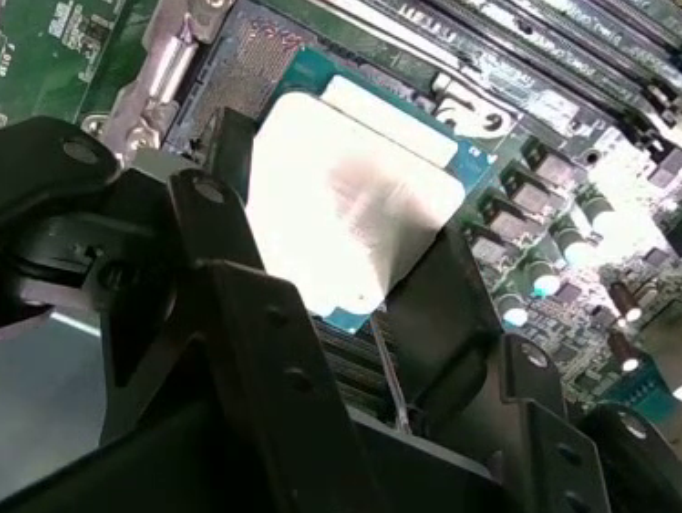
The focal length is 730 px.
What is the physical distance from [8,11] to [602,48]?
0.153m

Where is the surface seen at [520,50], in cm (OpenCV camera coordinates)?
(4.6, -5.3, 19.0)

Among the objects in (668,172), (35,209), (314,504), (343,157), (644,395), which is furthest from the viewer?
(644,395)

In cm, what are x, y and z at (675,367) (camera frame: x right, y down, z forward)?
(10.3, 3.4, 23.1)

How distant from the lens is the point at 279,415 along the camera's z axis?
0.075 m

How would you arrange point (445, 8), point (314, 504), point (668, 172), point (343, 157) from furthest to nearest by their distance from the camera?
point (668, 172), point (445, 8), point (343, 157), point (314, 504)

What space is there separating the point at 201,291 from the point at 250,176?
5.7 centimetres

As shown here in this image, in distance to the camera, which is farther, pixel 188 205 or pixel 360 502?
pixel 188 205

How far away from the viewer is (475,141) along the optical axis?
0.673 feet

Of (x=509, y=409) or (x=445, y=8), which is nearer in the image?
(x=509, y=409)

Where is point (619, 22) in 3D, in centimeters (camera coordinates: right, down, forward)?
(6.9, -5.9, 18.6)

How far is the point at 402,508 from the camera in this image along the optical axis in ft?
0.269

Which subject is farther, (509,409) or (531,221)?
(531,221)

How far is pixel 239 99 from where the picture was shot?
0.191m

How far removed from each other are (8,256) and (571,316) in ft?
0.630

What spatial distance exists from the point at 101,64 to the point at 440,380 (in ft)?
0.399

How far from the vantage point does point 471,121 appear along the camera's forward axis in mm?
201

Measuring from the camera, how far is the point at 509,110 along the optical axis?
0.201 m

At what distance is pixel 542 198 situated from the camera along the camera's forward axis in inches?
8.34

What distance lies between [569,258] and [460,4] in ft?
0.275

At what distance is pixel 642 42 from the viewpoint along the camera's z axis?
189 millimetres

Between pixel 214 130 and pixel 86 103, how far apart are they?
70mm

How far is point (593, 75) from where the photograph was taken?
196 millimetres
